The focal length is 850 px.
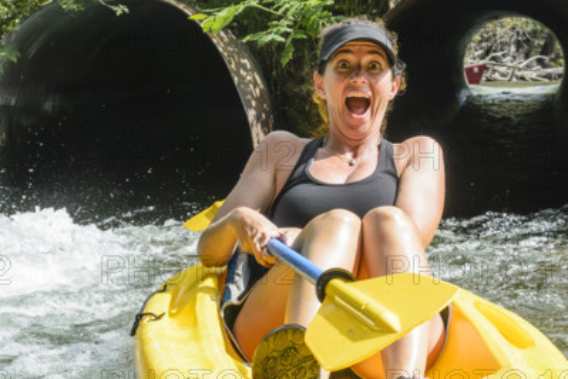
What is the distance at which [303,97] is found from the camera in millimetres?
6349

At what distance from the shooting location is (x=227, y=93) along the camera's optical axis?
7502mm

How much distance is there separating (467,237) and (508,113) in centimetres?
402

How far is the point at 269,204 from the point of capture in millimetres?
2841

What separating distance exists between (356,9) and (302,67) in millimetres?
579

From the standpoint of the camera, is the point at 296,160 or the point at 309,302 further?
the point at 296,160

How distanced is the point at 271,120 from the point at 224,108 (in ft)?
6.43

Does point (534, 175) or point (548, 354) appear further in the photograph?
point (534, 175)

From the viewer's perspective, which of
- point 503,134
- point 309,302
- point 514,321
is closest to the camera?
point 309,302

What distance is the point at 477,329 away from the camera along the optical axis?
239cm

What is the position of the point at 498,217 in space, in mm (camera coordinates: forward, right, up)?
(5878, 1458, -189)

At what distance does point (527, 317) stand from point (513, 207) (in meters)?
2.65

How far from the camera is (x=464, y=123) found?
8.38 m

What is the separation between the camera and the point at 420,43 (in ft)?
23.2

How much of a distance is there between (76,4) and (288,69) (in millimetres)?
1715

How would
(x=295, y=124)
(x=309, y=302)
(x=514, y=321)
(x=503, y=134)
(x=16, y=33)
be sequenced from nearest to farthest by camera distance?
(x=309, y=302)
(x=514, y=321)
(x=16, y=33)
(x=295, y=124)
(x=503, y=134)

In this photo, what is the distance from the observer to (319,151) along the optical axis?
2845 millimetres

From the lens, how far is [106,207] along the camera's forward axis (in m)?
6.37

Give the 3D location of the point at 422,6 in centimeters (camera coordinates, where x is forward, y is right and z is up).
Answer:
(559, 89, 118)

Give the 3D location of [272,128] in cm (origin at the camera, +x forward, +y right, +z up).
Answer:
(564, -8, 40)

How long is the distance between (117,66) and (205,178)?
119cm

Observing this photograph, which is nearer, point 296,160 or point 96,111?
point 296,160

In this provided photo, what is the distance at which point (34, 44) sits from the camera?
223 inches
